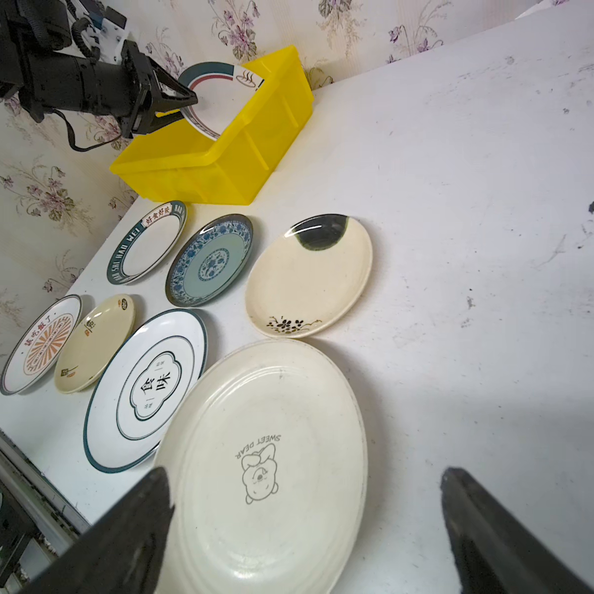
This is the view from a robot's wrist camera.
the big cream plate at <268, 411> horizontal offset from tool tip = left 2.8cm
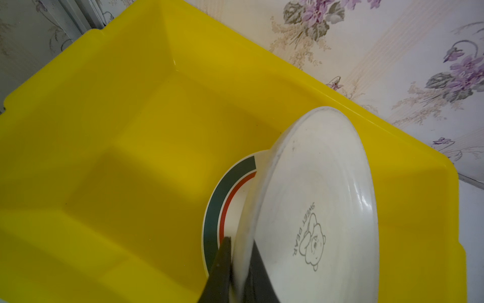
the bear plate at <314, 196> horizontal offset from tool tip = right 6.9cm
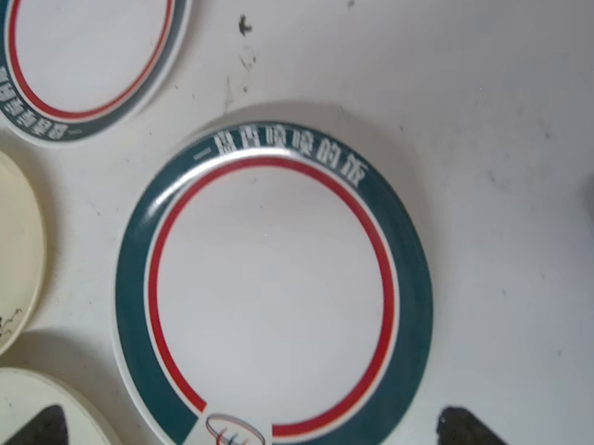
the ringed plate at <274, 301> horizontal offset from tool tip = right 1.6cm
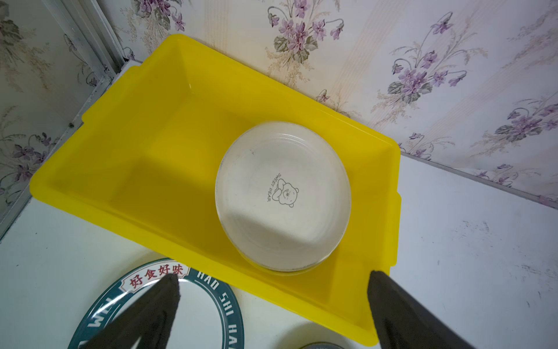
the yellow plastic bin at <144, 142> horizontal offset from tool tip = left 19.1cm
